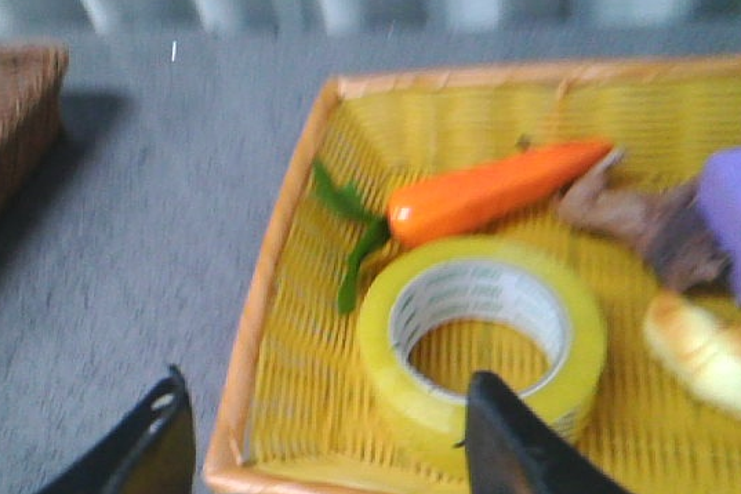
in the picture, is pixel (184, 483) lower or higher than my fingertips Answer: Lower
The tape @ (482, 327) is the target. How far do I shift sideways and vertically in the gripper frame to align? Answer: 0.091 m to the right, 0.106 m down
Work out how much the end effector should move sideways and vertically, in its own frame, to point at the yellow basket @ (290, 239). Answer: 0.014 m to the left, 0.061 m down
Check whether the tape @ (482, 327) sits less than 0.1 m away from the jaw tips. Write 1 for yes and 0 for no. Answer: 0
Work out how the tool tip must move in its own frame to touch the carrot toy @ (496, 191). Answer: 0.104 m to the right, 0.041 m down, 0.276 m forward
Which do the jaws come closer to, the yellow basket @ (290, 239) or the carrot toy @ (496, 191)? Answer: The yellow basket
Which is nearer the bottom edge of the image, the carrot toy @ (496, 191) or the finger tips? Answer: The finger tips
